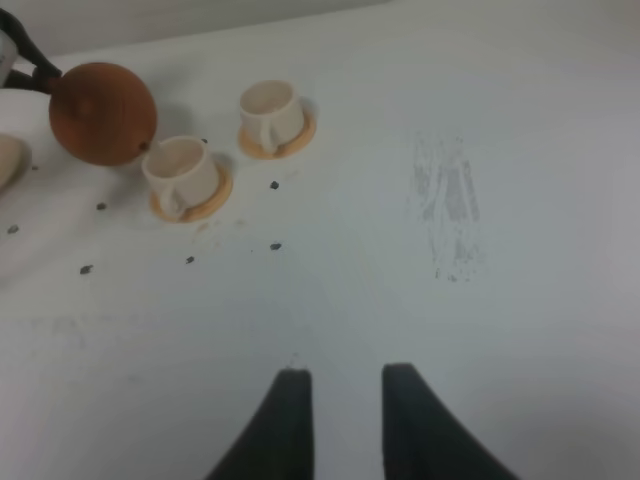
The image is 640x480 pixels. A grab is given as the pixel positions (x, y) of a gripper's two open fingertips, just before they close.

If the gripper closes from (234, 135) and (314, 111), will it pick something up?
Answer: Yes

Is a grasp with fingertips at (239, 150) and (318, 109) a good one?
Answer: Yes

